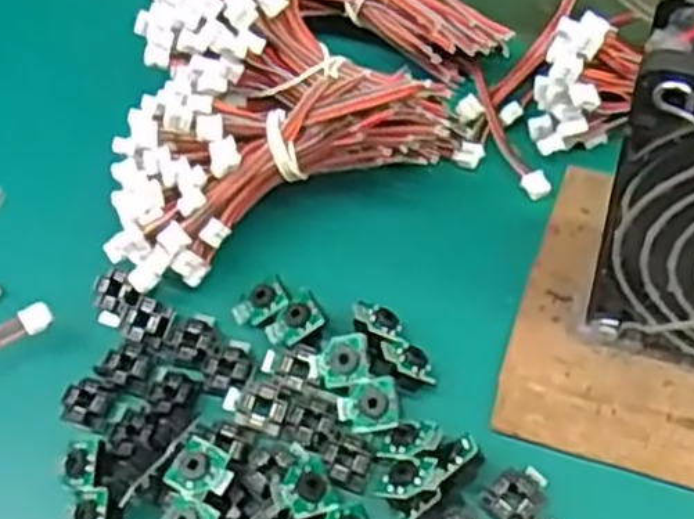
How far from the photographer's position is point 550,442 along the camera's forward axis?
0.267 meters

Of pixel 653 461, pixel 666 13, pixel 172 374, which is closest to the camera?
pixel 666 13

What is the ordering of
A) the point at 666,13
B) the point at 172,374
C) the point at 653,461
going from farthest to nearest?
the point at 172,374 > the point at 653,461 > the point at 666,13

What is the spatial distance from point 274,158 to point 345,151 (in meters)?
0.022

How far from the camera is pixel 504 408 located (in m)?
0.274

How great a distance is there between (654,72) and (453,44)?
0.151 m

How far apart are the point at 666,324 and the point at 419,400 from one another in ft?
0.248

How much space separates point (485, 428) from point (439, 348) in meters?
0.030

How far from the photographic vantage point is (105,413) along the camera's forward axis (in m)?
0.288

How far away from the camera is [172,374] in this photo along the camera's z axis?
289 millimetres

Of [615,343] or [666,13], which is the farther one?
[615,343]

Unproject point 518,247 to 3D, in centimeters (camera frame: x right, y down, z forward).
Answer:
(5.6, -0.4, 30.1)

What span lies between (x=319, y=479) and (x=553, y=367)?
77 millimetres

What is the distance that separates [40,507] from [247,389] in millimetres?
67

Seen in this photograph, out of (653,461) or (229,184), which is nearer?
(653,461)

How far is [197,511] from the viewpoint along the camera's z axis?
10.09 inches

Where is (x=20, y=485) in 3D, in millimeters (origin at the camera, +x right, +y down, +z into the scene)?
(-96, 66, 282)

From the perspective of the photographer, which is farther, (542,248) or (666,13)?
(542,248)

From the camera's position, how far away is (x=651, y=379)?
0.272 meters

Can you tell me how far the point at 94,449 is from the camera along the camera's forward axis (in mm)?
277

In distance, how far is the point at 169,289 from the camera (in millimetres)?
309

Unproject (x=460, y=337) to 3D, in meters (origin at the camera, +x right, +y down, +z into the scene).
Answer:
(0.035, 0.024, 0.289)

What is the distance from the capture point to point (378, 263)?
30.4 centimetres
